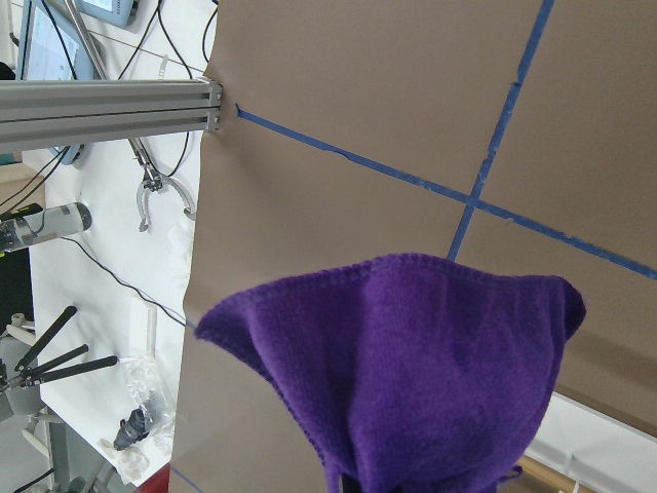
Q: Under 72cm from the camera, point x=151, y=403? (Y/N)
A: N
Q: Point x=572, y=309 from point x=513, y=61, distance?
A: 33.6cm
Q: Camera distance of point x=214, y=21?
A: 76.5cm
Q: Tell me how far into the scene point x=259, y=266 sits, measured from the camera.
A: 72.5cm
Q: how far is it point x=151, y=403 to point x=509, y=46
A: 106.7cm
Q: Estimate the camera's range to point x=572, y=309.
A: 21.2cm
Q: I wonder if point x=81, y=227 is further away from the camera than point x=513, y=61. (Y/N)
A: Y
